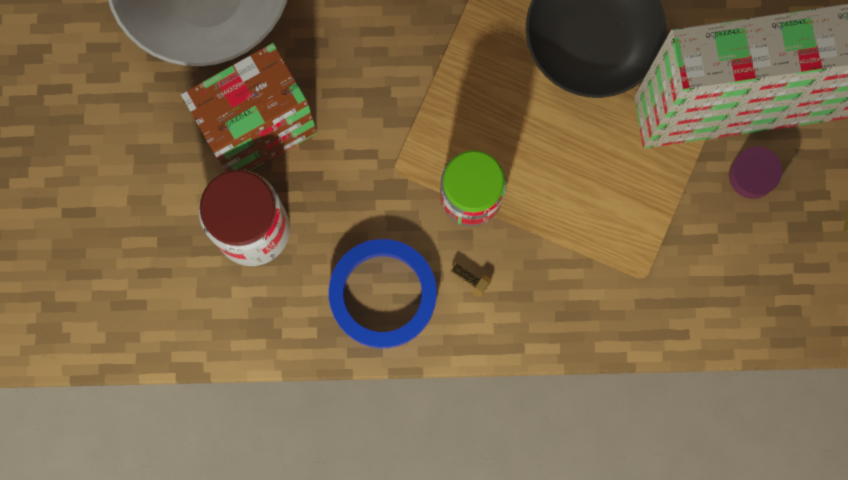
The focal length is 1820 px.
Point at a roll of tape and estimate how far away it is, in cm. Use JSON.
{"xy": [373, 252], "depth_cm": 174.8}
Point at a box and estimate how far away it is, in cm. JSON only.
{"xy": [251, 110], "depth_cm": 162.7}
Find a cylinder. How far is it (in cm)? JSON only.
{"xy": [755, 172], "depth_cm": 175.4}
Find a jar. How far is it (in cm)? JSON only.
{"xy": [244, 217], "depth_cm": 162.7}
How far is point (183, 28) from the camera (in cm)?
179.5
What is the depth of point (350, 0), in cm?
180.4
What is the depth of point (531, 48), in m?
1.76
